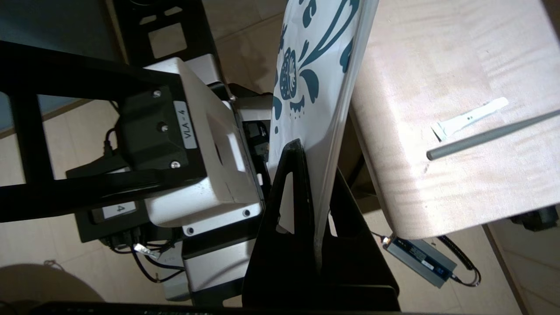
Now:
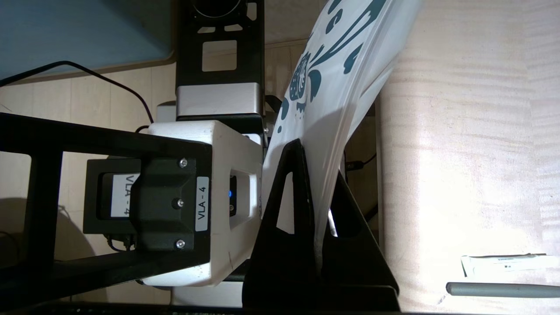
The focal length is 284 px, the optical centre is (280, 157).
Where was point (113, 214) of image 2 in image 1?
[106, 216]
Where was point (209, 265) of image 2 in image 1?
[208, 182]
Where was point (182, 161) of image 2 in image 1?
[155, 92]
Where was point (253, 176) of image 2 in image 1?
[231, 136]
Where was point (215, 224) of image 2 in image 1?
[203, 146]
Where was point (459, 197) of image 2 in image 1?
[414, 77]
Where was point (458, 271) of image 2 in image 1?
[432, 139]
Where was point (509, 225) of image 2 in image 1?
[462, 86]
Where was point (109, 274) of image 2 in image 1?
[114, 180]
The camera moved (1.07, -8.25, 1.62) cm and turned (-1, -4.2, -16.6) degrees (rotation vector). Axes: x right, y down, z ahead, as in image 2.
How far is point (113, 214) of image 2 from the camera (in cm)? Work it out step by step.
In image 1: (106, 216)
Lens distortion: small
Corrected for the turn = (106, 216) rotated by (1, 4.2, 16.6) degrees = (125, 162)
Parallax in y = 162 - 214 = -52 px
Pixels from centre = 162 - 157 = 5 px
Depth = (focal length * move down - pixels from centre * move ahead) / parallax = (284 * (-8.25) - 5 * 1.62) / (-52) = (-2343 - 8.1) / (-52) = -2351.1 / (-52) = 45.2 cm
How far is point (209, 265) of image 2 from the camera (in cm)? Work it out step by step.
In image 1: (208, 182)
Lens distortion: small
Corrected for the turn = (208, 182) rotated by (1, 4.2, 16.6) degrees = (226, 158)
Parallax in y = 158 - 265 = -107 px
Pixels from centre = 158 - 157 = 1 px
Depth = (focal length * move down - pixels from centre * move ahead) / parallax = (284 * (-8.25) - 1 * 1.62) / (-107) = (-2343 - 1.62) / (-107) = -2344.62 / (-107) = 21.9 cm
